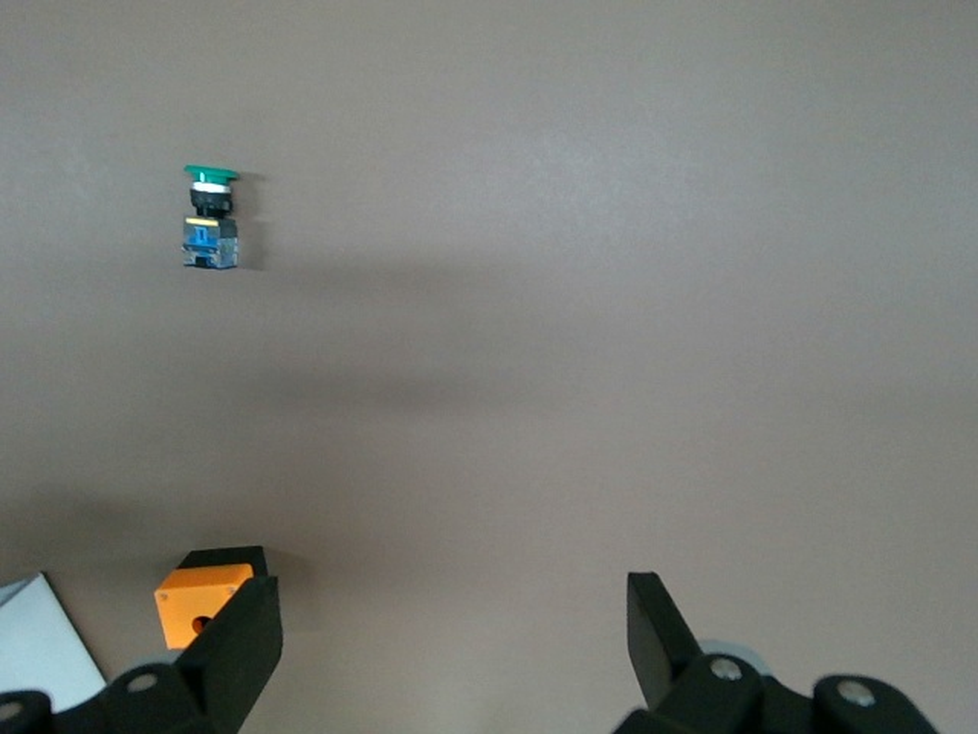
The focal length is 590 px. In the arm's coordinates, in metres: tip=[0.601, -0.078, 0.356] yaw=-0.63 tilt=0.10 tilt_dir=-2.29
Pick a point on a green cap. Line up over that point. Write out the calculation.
Green cap: pixel (205, 175)
Spot straight below the gripper: (479, 347)
Gap right in the picture ≈ -0.209 m
Gap up in the picture ≈ 0.143 m
Picture right, in the arm's axes = (cos(yaw), sin(yaw)) = (cos(-0.63), sin(-0.63)) = (0.808, -0.589)
Picture up, in the arm's axes = (-sin(yaw), cos(yaw)) = (0.589, 0.808)
Move = gap right × picture right + gap up × picture up = -0.209 × (0.808, -0.589) + 0.143 × (0.589, 0.808) = (-0.085, 0.239) m
Goal = tip + move = (0.601, -0.078) + (-0.085, 0.239) = (0.516, 0.161) m
Distance to move = √((-0.085)² + 0.239²) = 0.254 m
Lined up already (within 0.02 m)? 0.254 ≥ 0.02, so no
